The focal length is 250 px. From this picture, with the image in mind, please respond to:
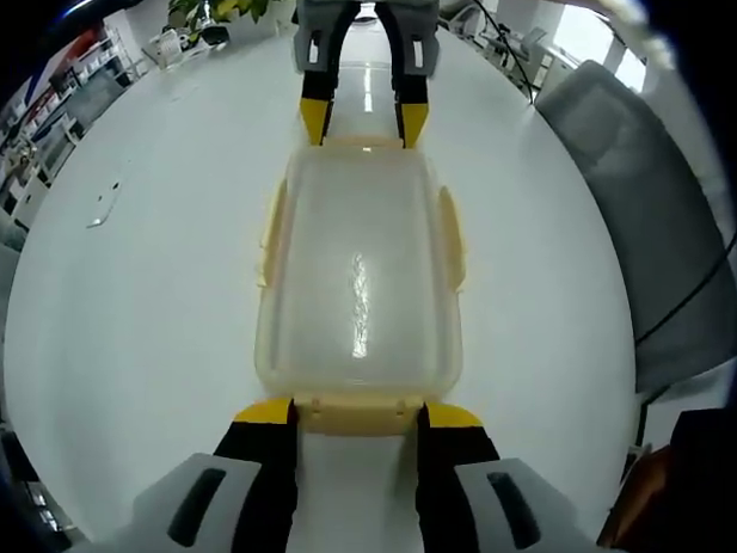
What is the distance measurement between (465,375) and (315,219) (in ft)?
0.413

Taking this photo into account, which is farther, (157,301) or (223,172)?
(223,172)

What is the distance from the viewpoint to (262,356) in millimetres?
120

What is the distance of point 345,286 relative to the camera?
132 mm

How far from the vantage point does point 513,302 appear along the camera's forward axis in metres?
0.145

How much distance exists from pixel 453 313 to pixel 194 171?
248 mm

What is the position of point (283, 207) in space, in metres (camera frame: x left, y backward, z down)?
(0.053, -0.148, -0.044)

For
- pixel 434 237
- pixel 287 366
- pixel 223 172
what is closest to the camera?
pixel 287 366

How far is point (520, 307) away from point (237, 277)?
0.183 m

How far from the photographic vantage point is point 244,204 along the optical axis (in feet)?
0.543

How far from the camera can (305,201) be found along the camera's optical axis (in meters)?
0.151

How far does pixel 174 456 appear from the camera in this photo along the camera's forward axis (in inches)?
3.70

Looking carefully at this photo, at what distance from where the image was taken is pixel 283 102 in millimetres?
226

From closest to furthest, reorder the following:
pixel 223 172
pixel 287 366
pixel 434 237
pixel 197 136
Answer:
pixel 287 366, pixel 434 237, pixel 223 172, pixel 197 136

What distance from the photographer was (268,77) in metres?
0.263

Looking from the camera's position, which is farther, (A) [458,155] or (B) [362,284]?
(A) [458,155]

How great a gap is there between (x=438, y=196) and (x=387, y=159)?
0.151ft

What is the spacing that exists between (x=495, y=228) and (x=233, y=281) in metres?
0.182

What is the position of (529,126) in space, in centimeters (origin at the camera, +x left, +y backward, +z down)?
(-21.5, -23.9, -20.1)

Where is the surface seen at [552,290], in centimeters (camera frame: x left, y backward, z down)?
(-13.6, -15.0, 0.9)

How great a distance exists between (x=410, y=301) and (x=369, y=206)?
2.54 inches

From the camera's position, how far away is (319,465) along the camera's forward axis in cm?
10.5

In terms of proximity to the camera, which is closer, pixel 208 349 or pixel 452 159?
pixel 208 349
